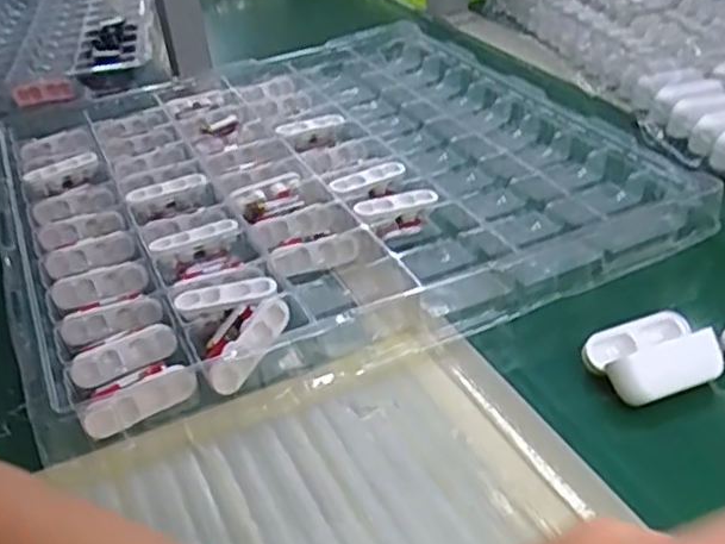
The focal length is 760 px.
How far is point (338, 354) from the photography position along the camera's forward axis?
1.509 feet

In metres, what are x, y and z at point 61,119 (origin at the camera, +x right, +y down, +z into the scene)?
(-0.290, -0.146, 0.734)

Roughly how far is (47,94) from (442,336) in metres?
0.579

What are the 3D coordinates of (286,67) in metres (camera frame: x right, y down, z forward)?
(-0.081, -0.216, 0.813)

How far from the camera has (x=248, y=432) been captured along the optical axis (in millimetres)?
409

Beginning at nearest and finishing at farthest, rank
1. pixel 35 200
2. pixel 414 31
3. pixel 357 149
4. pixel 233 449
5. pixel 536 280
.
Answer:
1. pixel 233 449
2. pixel 536 280
3. pixel 35 200
4. pixel 357 149
5. pixel 414 31

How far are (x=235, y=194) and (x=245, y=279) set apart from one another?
121 millimetres

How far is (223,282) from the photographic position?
1.614 feet

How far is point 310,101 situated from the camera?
0.747m

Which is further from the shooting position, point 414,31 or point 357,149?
point 414,31

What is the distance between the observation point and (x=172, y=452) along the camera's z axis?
0.400 meters

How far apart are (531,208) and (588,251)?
79mm

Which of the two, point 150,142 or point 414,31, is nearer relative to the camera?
point 150,142

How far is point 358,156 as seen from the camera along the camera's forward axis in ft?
2.153

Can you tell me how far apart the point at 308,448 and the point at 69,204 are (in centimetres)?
33.3

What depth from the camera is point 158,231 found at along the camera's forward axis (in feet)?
1.838

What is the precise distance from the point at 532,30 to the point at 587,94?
15.6cm

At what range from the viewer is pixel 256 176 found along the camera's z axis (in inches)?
24.19

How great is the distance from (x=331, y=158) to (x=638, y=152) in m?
0.242

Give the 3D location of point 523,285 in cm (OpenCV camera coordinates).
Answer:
(10.4, 0.9, 49.4)

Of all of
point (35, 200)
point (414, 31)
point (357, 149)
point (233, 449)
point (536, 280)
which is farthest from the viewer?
point (414, 31)

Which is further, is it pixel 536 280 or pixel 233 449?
pixel 536 280

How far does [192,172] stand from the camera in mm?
613
